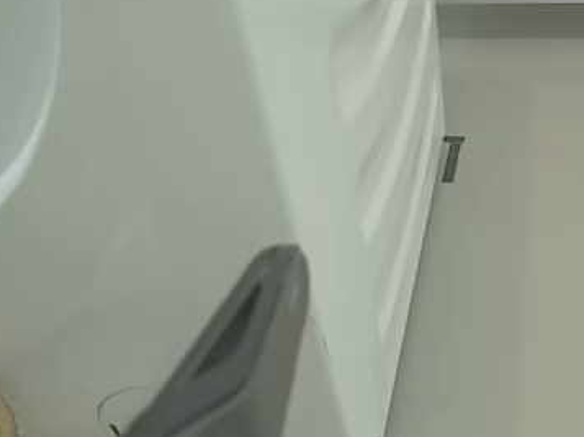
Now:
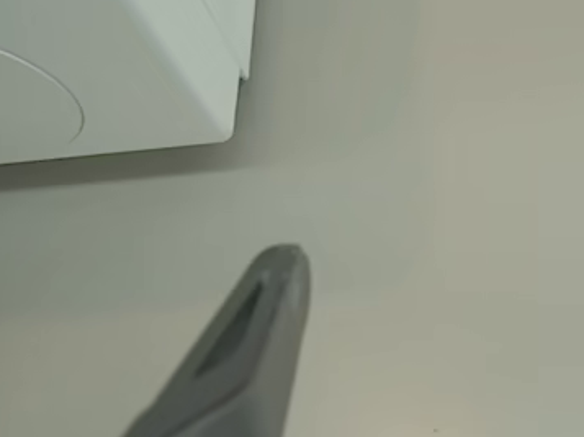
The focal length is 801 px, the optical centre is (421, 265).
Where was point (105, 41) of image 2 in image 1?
[311, 421]
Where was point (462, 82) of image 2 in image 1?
out of view
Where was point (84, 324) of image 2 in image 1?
out of view
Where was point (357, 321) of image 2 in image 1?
out of view
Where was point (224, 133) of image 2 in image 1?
out of view
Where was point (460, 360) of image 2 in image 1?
out of view
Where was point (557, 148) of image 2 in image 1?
out of view
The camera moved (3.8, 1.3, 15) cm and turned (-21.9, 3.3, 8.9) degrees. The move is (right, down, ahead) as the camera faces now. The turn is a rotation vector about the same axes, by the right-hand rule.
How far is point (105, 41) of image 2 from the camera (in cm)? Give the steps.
In image 1: (311, 421)
Lens distortion: small
Corrected for the turn = (311, 421) rotated by (21.9, -3.3, -8.9) degrees = (265, 131)
Disparity in x = 265 − 105 = 160 px
Pixels from centre = 265 − 421 = -156 px
Depth = (focal length × move right − pixels from centre × move ahead) / disparity = (801 × 3.8 − (-156) × 15) / 160 = (3043.8 − (-2340)) / 160 = 5383.8 / 160 = 33.6 cm
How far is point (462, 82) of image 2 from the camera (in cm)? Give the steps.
In image 1: out of view, so can't triangulate
Estimated depth ≈ 44.7 cm
